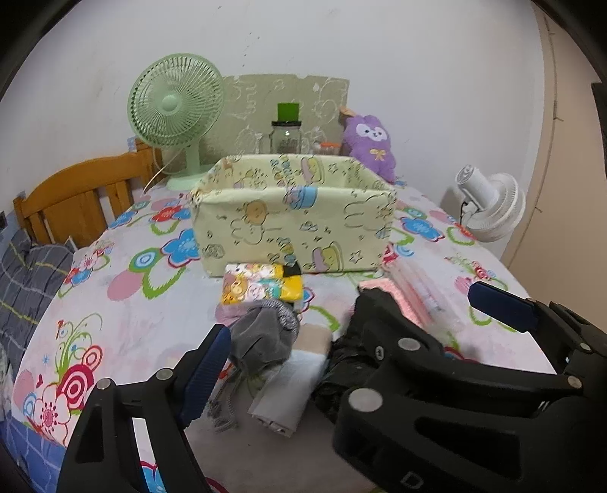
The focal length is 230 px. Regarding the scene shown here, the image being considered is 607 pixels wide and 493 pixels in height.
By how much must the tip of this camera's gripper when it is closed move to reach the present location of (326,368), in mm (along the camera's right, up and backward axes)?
(14, -36, -20)

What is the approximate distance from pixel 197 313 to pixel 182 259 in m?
0.097

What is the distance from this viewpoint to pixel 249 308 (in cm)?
19.6

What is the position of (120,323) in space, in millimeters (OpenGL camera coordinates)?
(-189, -60, -177)

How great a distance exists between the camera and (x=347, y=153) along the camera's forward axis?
61.5cm

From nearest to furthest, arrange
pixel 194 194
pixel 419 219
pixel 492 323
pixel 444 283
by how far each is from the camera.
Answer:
pixel 194 194, pixel 492 323, pixel 444 283, pixel 419 219

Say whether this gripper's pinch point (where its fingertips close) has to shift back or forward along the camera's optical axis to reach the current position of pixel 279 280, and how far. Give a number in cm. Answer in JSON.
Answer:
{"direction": "forward", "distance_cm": 7.4}

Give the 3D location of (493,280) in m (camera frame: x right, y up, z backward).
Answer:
(0.272, -0.022, -0.259)

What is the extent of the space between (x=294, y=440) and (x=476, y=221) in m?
0.844

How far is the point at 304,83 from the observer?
20.11 inches

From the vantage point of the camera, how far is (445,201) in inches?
31.74

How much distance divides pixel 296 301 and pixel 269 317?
5.1 cm

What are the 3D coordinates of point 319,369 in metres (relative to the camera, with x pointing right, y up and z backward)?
(0.009, -0.072, -0.150)

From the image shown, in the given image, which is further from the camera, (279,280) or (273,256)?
(273,256)

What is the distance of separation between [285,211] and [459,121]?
85.9 cm

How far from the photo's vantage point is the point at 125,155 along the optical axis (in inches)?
19.25

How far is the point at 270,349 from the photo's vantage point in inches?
5.22

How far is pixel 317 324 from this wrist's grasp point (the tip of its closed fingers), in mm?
74

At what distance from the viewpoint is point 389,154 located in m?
0.546

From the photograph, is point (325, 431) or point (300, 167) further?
point (300, 167)

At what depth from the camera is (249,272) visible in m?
0.216

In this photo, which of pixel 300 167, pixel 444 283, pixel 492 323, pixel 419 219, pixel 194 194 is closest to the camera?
pixel 194 194

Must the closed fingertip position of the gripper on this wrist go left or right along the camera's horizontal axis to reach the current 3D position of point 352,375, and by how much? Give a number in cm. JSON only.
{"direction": "right", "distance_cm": 3.0}

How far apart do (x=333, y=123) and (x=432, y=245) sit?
48.8cm

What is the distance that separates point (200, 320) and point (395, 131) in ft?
2.469

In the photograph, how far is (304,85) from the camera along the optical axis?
0.514 m

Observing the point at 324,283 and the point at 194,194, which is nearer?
the point at 194,194
